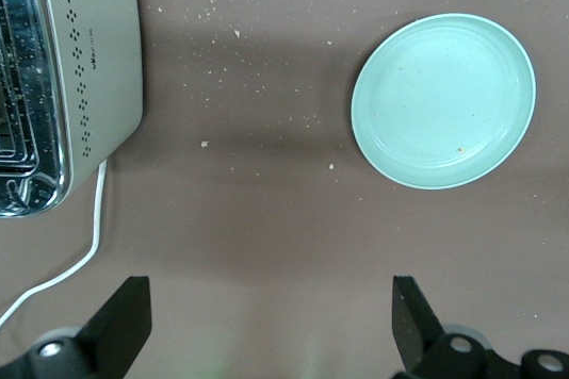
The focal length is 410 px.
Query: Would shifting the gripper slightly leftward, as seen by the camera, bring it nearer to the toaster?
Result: yes
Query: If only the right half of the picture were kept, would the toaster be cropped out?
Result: yes
